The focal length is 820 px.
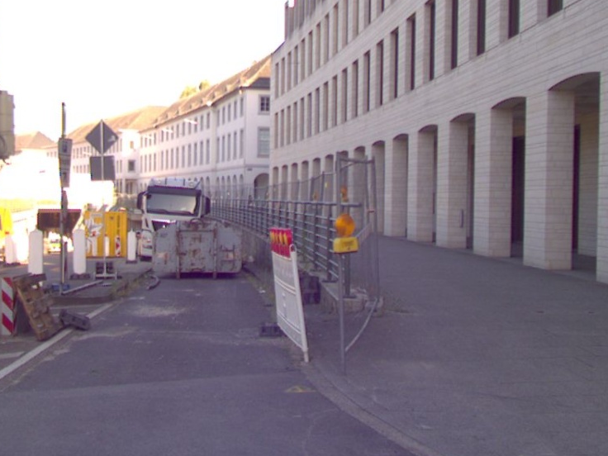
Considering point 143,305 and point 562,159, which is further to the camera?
point 562,159

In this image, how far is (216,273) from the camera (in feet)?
71.4

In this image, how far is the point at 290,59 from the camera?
57942 mm

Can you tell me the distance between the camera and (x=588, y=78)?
16218 millimetres

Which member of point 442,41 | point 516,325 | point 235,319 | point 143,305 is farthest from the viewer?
point 442,41

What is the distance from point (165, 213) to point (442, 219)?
39.8ft

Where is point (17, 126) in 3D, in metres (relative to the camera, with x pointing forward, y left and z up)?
(10.14, 3.66, 1.26)

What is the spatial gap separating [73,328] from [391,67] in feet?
78.3

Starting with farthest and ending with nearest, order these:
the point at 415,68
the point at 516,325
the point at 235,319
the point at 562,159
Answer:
the point at 415,68, the point at 562,159, the point at 235,319, the point at 516,325

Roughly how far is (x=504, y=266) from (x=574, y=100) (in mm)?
4273

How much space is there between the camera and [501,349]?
9.06 m

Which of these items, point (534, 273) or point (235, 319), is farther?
point (534, 273)

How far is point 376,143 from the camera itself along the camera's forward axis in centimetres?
3452

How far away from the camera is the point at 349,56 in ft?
131

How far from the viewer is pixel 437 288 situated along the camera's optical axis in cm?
1467

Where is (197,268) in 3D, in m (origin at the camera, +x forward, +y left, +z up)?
(21.75, 2.86, -1.03)

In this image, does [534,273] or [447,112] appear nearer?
[534,273]

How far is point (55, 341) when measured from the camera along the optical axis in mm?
10148

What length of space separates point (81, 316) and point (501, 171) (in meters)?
12.1

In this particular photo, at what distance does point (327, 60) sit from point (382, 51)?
40.2 feet

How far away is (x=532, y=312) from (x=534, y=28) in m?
8.76

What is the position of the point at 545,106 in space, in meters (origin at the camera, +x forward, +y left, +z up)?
(17.82, -4.95, 2.45)

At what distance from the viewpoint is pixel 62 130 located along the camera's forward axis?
572 inches
